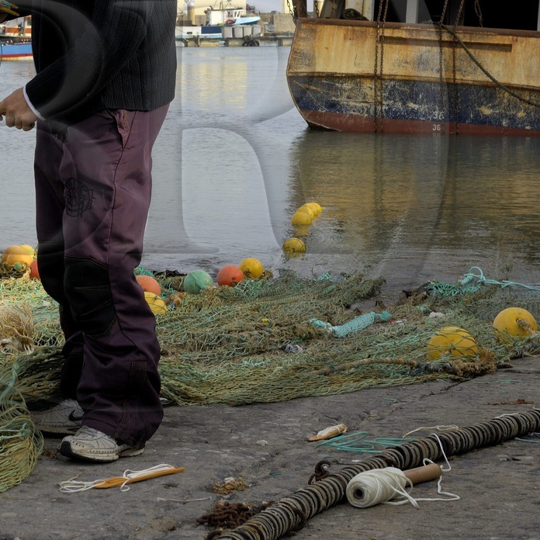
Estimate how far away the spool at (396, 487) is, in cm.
390.9
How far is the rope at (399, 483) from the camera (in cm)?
388.8
